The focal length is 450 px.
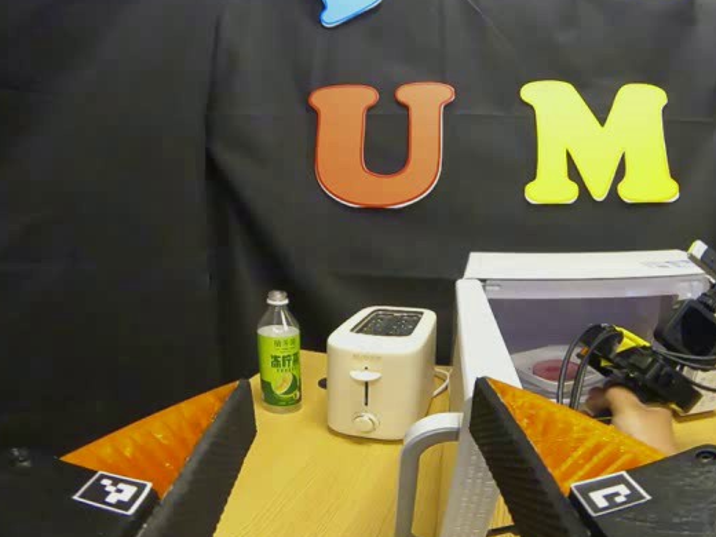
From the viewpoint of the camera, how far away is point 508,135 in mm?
778

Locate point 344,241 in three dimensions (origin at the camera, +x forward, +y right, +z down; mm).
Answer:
(858, -26, -59)

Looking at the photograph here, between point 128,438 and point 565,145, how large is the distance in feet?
2.85

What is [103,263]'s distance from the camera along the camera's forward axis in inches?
28.28

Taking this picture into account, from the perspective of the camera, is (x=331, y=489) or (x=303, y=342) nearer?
(x=331, y=489)

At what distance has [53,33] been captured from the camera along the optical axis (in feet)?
1.77

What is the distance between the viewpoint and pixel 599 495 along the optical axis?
7.1 cm

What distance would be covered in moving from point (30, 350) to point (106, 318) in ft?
0.58

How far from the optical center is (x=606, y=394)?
1.103 feet

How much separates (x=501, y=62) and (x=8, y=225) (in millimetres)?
1016

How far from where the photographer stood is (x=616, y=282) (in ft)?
1.46

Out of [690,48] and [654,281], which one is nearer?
[654,281]

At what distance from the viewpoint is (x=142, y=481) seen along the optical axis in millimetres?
82

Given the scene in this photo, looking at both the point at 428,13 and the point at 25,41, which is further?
the point at 428,13

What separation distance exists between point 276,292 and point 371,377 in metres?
0.18

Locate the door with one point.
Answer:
(463, 504)

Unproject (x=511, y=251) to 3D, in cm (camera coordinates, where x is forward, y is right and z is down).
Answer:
(80.3, 29.5, -3.1)

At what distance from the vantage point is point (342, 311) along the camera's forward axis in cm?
87.7
